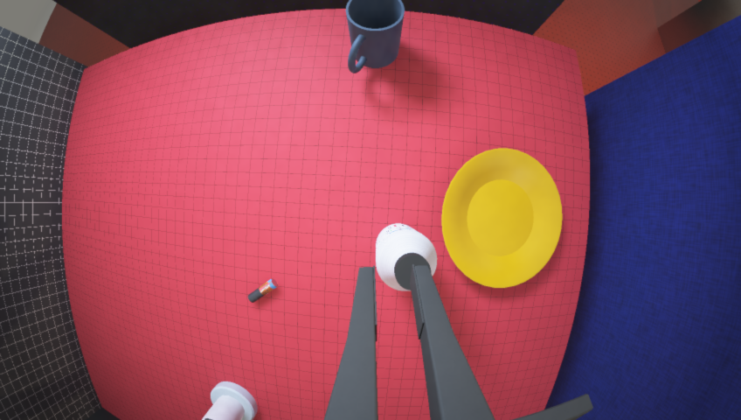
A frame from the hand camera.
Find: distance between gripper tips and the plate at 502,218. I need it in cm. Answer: approximately 31.4 cm
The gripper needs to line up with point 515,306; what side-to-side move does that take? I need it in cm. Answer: 21.9 cm right
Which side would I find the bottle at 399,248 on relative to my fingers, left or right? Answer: right
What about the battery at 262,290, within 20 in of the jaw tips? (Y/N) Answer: Y
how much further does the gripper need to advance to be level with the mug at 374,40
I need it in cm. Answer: approximately 28.3 cm
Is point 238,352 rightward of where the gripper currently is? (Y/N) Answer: N
